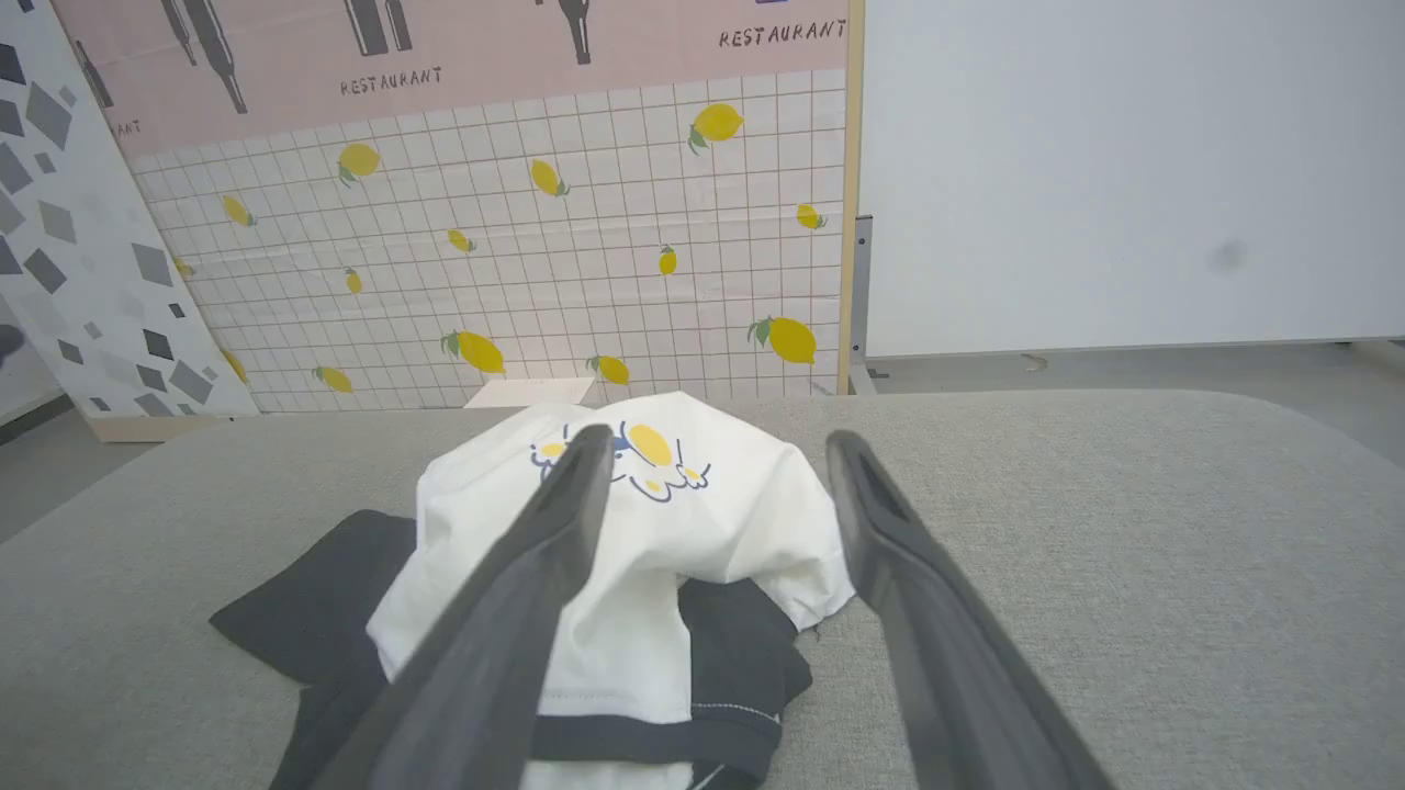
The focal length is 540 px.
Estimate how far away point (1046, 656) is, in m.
0.228
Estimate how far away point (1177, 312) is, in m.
1.012
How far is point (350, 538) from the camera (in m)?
0.340
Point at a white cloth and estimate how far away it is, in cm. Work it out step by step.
Pixel: (719, 508)
Opposite edges: (602, 714), (625, 402)
Apparent size = √((625 − 602)² + (714 − 402)²) = 313 px
True size ≈ 12.3 cm
Depth = focal length × true size ÷ apparent size = 540 × 12.3 ÷ 313 = 21.2 cm
